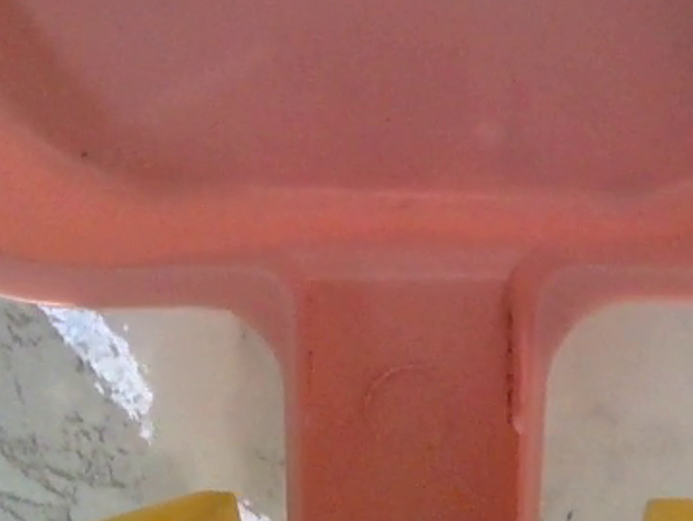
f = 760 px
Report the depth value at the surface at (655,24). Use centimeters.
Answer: 10.1 cm
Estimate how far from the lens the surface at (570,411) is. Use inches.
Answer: 4.4 in
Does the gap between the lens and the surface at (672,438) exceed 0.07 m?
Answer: Yes
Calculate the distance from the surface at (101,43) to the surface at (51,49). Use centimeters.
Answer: 0.7 cm
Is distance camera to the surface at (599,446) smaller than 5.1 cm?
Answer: No
